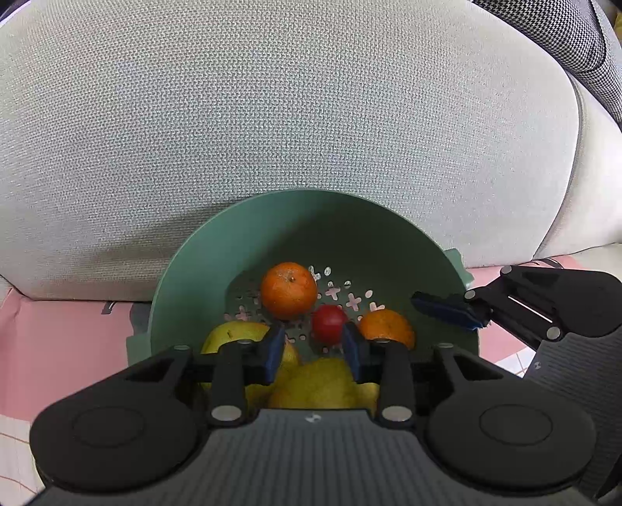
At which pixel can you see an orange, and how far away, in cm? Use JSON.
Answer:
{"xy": [289, 290], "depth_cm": 21.0}

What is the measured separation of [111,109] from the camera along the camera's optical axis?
13.9 centimetres

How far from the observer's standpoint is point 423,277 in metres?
0.203

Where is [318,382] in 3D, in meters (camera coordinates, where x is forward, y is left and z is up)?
(0.128, -0.002, -0.059)

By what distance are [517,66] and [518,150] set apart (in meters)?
0.094

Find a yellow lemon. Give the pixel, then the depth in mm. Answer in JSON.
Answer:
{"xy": [319, 383], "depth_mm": 127}

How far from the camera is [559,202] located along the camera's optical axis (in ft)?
1.027

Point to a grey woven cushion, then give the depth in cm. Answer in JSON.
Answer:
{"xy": [292, 117], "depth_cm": 17.8}

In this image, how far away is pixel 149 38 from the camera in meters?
0.124

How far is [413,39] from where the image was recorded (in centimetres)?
16.4

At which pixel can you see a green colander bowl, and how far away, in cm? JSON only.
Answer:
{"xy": [241, 241], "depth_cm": 20.6}

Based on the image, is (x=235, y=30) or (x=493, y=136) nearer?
(x=235, y=30)

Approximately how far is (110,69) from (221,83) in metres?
0.082

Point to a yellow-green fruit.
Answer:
[233,335]

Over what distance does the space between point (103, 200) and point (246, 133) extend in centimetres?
11.9

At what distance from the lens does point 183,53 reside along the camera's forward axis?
0.447ft

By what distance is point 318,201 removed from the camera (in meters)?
0.210

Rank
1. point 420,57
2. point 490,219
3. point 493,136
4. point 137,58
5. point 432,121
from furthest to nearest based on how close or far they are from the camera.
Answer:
point 490,219 > point 493,136 > point 432,121 > point 420,57 > point 137,58

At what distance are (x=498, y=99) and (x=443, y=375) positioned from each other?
0.865 feet

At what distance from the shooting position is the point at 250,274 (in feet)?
0.748

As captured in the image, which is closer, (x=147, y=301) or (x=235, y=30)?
(x=235, y=30)

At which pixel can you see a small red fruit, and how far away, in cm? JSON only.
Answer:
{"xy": [329, 321], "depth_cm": 20.2}

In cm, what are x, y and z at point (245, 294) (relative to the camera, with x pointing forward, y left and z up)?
(22.7, 5.5, -2.9)
